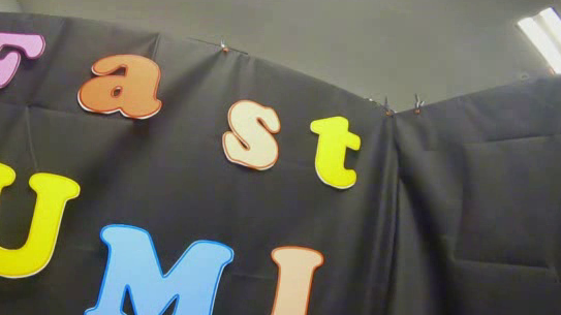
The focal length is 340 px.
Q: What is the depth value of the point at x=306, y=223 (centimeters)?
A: 93.6 cm
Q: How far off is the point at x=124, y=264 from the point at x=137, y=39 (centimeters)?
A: 74.4 cm
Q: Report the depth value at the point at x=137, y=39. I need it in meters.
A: 0.892 m
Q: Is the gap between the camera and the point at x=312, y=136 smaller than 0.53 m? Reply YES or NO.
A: NO
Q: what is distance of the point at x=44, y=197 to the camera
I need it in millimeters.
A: 612 mm
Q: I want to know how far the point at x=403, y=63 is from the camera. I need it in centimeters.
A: 259.9 cm
